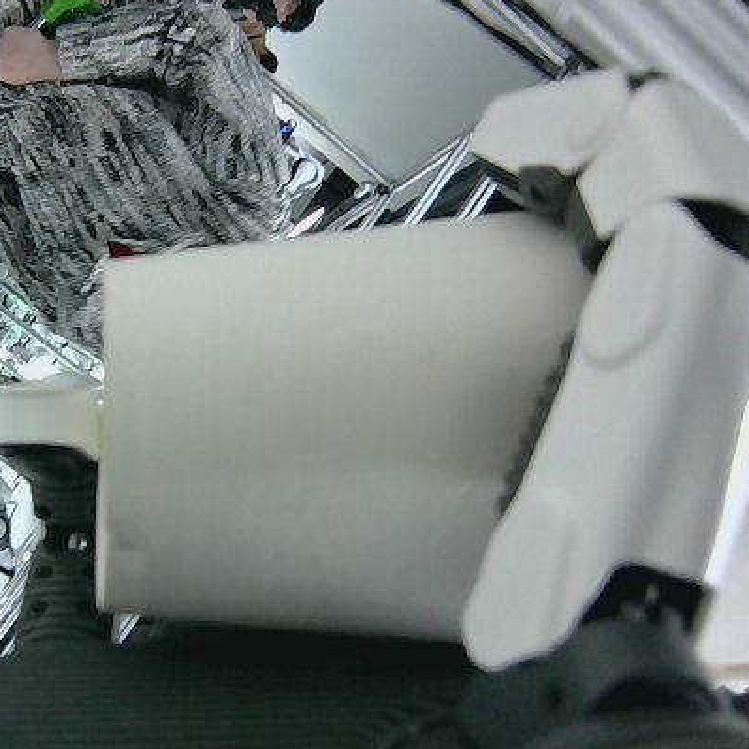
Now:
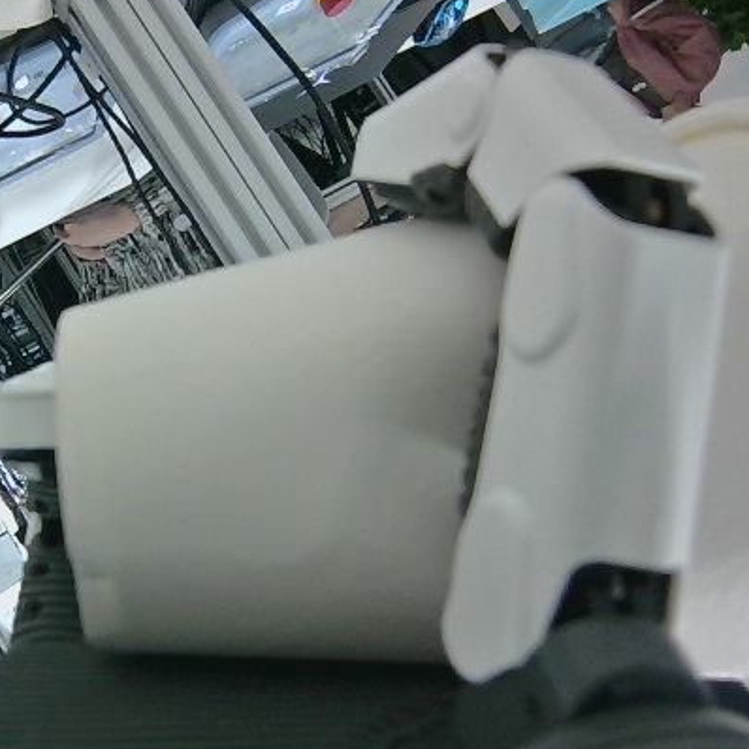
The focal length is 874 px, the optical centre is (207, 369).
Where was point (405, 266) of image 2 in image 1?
moved
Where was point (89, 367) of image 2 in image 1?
moved
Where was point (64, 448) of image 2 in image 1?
moved
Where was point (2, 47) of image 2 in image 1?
out of view
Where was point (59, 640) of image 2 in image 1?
on the gripper
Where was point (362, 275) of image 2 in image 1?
moved
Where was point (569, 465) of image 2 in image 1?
moved
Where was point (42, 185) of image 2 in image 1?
out of view
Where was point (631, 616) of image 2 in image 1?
on the gripper
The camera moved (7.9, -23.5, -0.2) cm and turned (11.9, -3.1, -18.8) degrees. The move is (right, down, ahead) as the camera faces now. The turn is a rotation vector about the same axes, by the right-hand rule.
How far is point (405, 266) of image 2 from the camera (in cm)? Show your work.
Same point in image 1: it moved, so can't triangulate
Estimated depth: about 11.0 cm
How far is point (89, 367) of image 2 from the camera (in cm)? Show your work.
Same point in image 1: it moved, so can't triangulate
Estimated depth: about 11.6 cm
